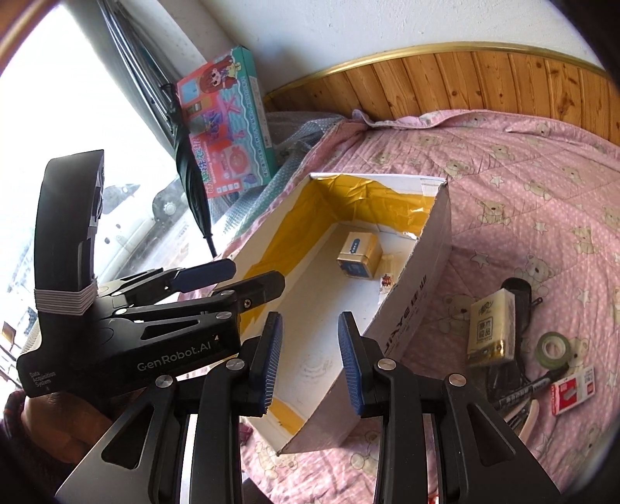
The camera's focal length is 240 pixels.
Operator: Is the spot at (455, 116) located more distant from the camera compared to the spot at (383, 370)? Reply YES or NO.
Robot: YES
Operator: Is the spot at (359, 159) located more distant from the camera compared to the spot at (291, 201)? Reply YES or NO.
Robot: YES
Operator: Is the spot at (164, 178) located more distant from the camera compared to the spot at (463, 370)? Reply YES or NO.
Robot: YES
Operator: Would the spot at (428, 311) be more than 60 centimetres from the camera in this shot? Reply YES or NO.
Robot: NO
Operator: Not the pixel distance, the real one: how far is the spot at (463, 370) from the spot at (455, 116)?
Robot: 55.4 centimetres
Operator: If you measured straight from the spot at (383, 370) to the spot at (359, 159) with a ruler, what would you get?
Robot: 54.4 centimetres
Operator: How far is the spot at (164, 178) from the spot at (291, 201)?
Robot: 445.6 centimetres
